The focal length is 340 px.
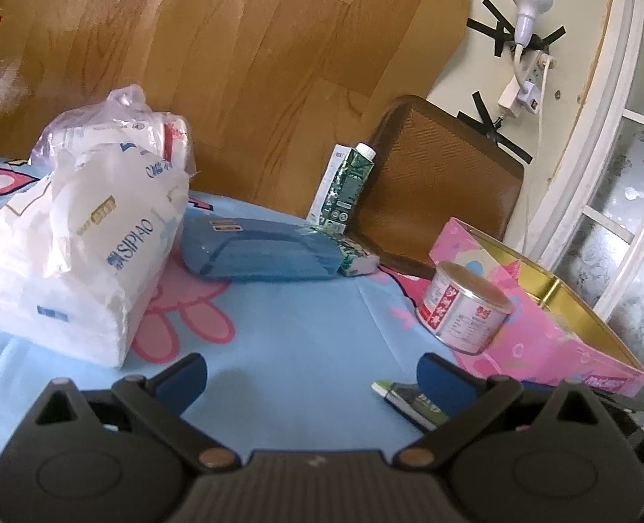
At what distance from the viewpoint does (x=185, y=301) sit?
0.634 feet

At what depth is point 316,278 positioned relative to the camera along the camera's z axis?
0.944 ft

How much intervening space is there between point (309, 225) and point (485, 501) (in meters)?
0.421

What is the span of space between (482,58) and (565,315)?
478mm

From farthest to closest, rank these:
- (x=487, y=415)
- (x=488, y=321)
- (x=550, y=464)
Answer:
(x=488, y=321) > (x=487, y=415) > (x=550, y=464)

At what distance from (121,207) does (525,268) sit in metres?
0.610

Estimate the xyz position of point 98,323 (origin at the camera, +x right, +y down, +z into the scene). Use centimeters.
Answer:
(-8.8, 2.4, 11.1)

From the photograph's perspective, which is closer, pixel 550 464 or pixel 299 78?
pixel 550 464

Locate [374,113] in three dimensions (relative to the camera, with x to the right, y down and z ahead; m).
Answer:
(0.077, -0.216, 0.456)

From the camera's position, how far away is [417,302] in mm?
326

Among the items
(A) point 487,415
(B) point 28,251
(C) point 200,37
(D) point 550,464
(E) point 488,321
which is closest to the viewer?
(D) point 550,464

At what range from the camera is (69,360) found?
0.379 ft

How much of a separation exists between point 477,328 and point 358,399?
0.144m

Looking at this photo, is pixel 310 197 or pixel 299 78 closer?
pixel 299 78

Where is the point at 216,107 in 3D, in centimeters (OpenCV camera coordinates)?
(-13.7, -20.3, 39.6)

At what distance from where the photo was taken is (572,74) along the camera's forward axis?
1.640ft

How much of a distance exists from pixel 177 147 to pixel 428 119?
1.176 feet

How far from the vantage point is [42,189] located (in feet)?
0.338

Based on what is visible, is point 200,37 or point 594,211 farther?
point 594,211

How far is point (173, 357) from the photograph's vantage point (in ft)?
0.494

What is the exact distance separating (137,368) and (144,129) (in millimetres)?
260

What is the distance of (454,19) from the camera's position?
0.381 meters

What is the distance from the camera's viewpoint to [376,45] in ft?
1.293
